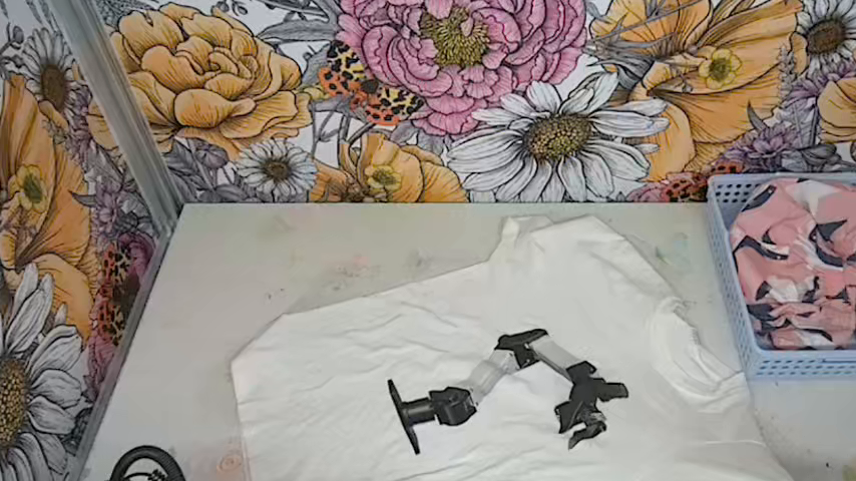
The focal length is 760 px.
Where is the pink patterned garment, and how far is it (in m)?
(803, 248), 1.112 m
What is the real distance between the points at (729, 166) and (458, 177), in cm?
43.6
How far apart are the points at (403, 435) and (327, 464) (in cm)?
10.0
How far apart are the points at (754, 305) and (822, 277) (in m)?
0.12
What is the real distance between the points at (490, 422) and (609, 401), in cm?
15.7
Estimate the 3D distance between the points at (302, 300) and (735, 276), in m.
0.62
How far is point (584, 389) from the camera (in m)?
1.01
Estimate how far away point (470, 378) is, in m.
1.03
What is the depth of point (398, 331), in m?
1.11
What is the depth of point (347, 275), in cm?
115.2
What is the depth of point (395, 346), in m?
1.07
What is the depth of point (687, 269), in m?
1.16
